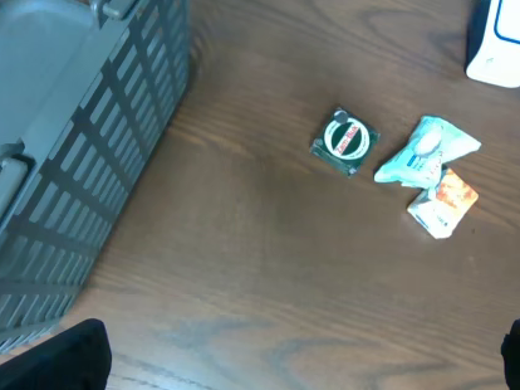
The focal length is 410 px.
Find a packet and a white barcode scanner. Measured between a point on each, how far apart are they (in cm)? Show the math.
Packet: pixel (441, 142), depth ≈ 49.4 cm
White barcode scanner: pixel (510, 23), depth ≈ 51.4 cm
Difference across the image ≈ 18.2 cm
Depth difference = 51.4 - 49.4 = 2.0 cm
Distance = √(difference across the image² + depth difference²) = √(18.2² + 2.0²) = 18.3 cm
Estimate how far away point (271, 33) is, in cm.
54.5
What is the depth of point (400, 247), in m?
0.50
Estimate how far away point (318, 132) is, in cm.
51.8
